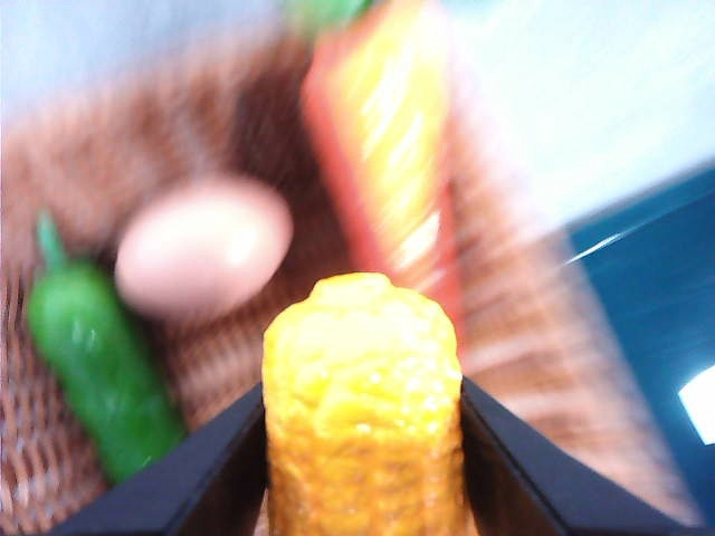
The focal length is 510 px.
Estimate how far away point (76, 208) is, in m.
0.184
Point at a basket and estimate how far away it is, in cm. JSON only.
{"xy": [66, 156], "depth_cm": 17.2}
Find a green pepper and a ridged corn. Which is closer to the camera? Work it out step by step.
Green pepper: at (101, 359), depth ≈ 17.3 cm
Ridged corn: at (363, 408), depth ≈ 8.8 cm
Compare the depths: 8.8 < 17.3
Closer to the camera: ridged corn
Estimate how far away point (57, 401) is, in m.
0.177
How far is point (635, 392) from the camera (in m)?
0.216
